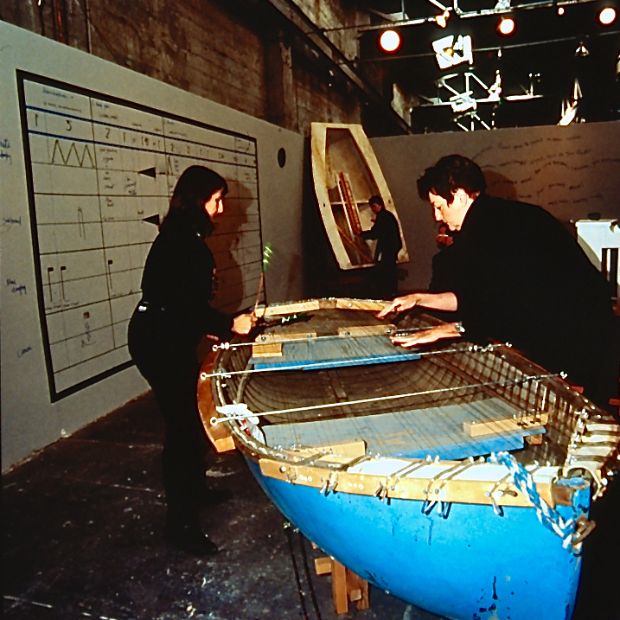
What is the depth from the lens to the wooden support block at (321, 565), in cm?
184.1
